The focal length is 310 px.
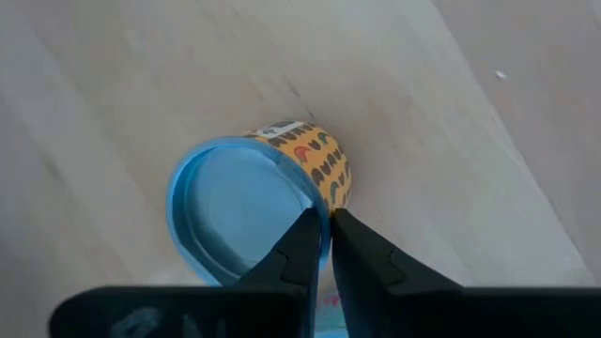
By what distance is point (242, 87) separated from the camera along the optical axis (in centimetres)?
16.3

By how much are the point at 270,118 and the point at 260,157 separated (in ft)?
0.18

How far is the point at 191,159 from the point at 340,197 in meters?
0.06

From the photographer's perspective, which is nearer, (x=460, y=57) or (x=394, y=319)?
(x=394, y=319)

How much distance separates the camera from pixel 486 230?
0.484 ft

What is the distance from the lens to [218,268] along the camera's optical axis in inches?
4.97

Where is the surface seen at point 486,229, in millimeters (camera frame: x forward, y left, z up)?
(148, -91, -30)

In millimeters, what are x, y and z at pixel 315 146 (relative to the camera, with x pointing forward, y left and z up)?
(125, -7, 8)

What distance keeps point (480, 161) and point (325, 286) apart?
0.10 metres

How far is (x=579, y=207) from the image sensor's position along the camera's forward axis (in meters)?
0.14

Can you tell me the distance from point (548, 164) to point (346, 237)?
0.12m

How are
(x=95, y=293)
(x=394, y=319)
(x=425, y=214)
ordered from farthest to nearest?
(x=425, y=214)
(x=394, y=319)
(x=95, y=293)

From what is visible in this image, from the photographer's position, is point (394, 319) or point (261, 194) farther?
point (261, 194)

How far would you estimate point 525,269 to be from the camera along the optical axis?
147mm

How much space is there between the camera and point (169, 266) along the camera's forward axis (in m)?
0.20

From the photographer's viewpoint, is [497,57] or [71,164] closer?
[497,57]

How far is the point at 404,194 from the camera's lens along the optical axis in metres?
0.15

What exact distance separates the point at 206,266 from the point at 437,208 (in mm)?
112

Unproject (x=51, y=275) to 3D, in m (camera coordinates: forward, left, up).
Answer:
(0.231, 0.190, -0.083)

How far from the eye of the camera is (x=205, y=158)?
0.391 feet

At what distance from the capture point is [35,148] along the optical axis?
208 mm

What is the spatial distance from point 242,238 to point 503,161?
0.403 ft

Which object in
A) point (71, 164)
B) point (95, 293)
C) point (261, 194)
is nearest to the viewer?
point (95, 293)
